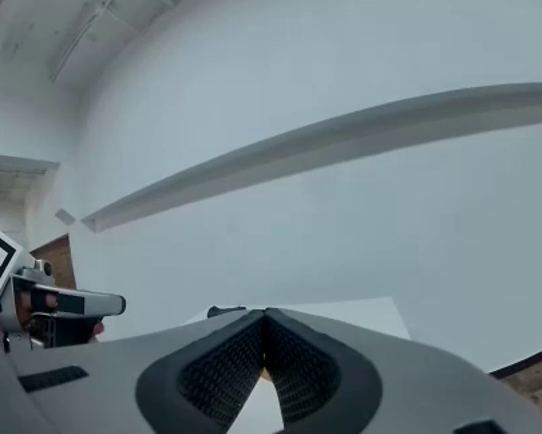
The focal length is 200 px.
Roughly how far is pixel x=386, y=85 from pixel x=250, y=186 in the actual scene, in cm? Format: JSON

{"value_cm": 79.0}

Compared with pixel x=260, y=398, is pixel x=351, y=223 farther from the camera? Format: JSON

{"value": true}

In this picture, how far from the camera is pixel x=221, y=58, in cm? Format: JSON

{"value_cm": 94.0}

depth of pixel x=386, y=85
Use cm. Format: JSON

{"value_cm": 65.7}

